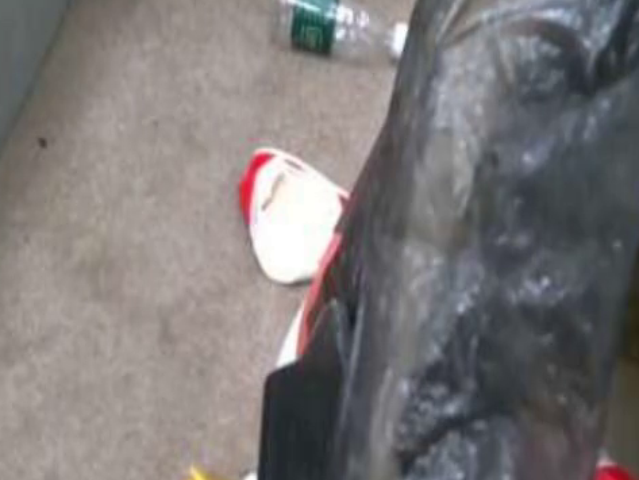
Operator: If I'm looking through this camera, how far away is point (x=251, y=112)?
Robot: 81.9 cm.
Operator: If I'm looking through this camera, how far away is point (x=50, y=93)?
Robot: 79.7 cm.
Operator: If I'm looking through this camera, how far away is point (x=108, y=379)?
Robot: 59.9 cm.
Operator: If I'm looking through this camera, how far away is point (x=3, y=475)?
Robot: 53.7 cm.
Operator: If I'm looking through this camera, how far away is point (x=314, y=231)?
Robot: 67.8 cm.
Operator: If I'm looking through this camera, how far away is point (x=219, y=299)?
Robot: 66.3 cm.
